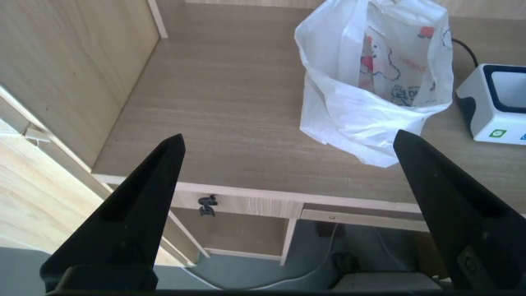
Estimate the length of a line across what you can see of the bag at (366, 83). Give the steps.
Physical span ≈ 20.3 cm
Edge pixels: (305, 83), (452, 83)
Apparent span = 452 - 305 = 147 px
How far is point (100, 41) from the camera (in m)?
0.385
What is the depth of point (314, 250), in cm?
99.7
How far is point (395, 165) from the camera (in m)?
0.398
